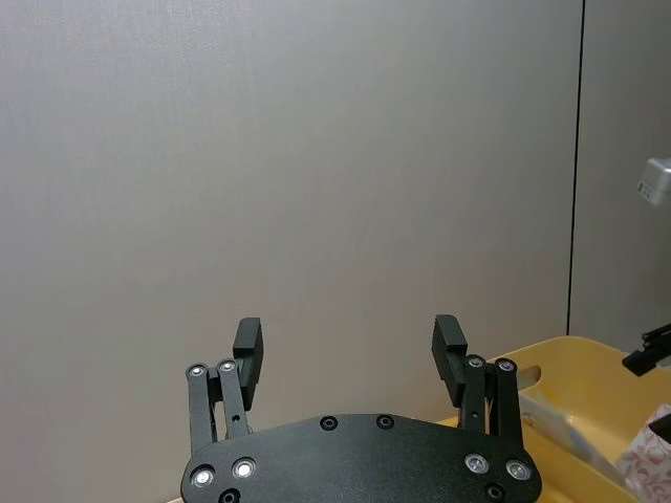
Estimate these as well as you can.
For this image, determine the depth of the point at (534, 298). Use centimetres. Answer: The camera is separated from the point at (534, 298) by 53.0 centimetres.
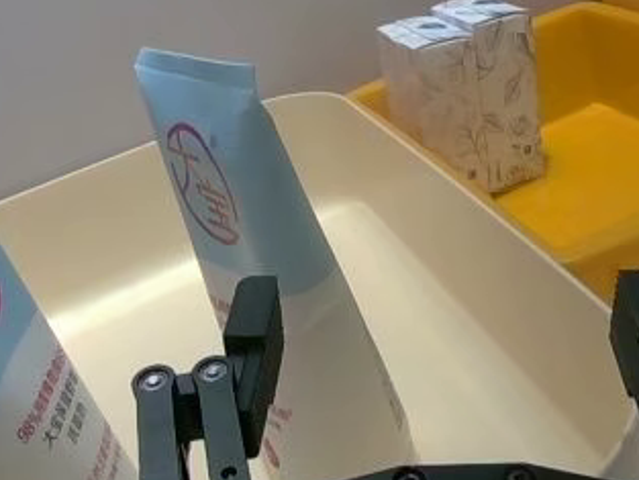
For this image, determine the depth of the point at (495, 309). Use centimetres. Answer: The camera is separated from the point at (495, 309) by 31.6 centimetres.
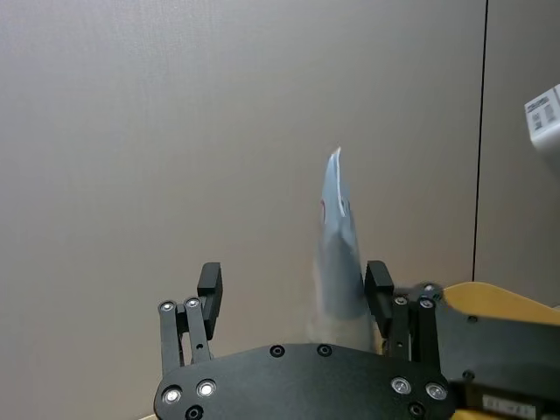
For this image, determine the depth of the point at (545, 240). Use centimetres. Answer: The camera is separated from the point at (545, 240) by 62.0 centimetres.
